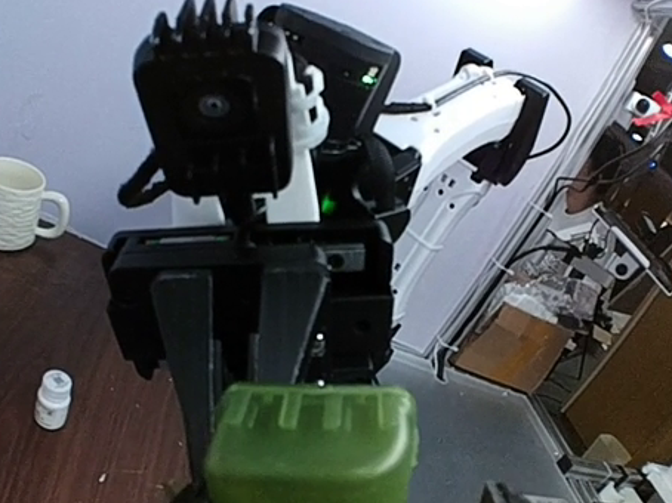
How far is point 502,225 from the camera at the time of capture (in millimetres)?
787

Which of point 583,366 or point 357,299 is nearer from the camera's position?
point 357,299

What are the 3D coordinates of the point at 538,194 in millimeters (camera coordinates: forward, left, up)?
(764, -329, 93)

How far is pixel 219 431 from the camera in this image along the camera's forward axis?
3.43 inches

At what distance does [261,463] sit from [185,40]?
0.279ft

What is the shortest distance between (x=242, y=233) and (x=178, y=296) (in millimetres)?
34

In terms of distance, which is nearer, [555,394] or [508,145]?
[508,145]

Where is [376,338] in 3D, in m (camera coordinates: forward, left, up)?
(0.181, -0.015, -0.032)

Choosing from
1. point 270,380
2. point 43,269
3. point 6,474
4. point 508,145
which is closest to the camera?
point 270,380

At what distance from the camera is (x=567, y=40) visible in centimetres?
66.5

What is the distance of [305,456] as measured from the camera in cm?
8.1

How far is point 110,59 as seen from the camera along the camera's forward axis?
613 millimetres

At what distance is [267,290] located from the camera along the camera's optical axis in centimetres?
14.3

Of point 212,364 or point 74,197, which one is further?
point 74,197

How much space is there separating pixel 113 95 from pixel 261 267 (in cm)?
60.7

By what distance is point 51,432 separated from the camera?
368 mm

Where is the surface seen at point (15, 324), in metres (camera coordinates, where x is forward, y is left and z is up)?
(0.448, 0.337, -0.077)

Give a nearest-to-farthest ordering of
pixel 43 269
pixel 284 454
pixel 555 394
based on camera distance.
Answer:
pixel 284 454
pixel 43 269
pixel 555 394

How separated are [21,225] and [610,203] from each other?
84.3cm

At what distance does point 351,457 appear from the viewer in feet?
0.263

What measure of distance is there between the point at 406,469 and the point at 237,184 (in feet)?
0.283

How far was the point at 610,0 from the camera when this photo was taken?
25.19 inches

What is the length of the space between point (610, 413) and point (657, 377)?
0.377 metres
